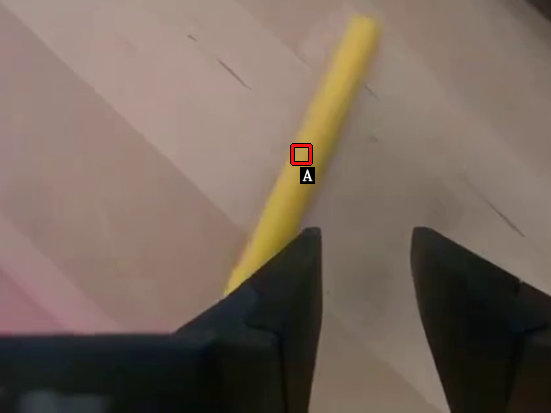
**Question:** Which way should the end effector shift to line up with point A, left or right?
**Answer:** left

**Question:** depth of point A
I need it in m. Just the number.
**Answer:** 0.12

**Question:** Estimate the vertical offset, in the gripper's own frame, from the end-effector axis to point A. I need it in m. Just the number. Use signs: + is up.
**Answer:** 0.02

